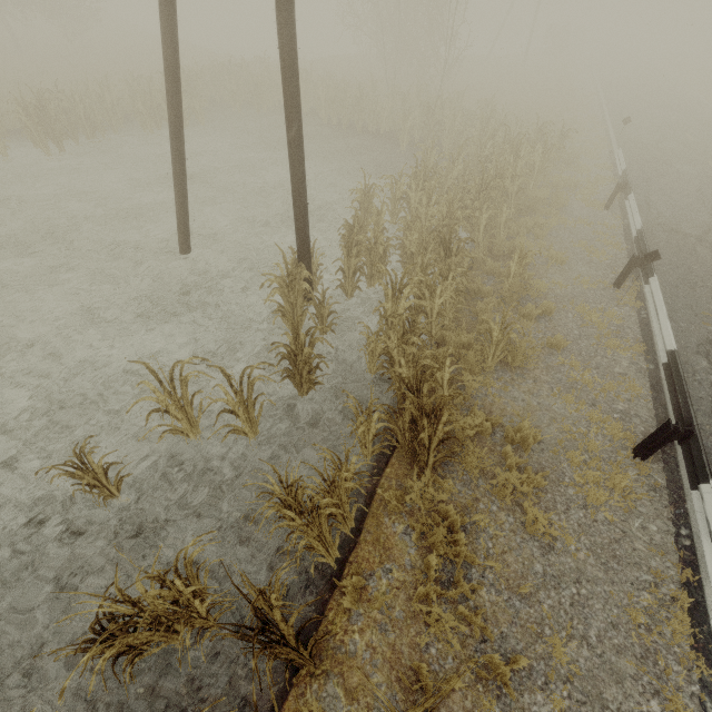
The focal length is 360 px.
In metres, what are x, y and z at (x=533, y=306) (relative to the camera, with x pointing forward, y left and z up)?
(7.47, -3.72, 1.04)

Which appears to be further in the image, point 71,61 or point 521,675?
point 71,61

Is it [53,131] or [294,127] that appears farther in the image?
[53,131]

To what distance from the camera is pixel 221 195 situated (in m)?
12.0

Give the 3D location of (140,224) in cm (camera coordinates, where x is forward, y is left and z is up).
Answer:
(1045, 632, 387)

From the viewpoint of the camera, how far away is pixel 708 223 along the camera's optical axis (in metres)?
11.0

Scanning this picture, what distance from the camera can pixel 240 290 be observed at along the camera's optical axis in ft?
27.7

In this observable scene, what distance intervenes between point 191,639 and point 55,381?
5.11m

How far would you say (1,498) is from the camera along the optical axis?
4.95 metres

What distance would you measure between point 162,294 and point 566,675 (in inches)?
368

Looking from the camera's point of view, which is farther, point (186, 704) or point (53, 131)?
point (53, 131)

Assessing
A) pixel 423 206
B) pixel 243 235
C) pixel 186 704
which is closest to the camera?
pixel 186 704

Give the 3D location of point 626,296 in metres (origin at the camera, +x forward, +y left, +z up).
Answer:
(8.41, -6.40, 1.41)

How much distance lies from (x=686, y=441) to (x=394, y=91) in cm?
1950

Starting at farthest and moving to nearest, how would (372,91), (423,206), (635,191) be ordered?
(372,91)
(635,191)
(423,206)

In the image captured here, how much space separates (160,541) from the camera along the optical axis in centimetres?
464

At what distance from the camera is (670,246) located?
32.5 feet

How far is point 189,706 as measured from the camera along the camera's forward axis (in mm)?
3594

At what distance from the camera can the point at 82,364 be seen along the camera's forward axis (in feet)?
22.0

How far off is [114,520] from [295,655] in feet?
10.3
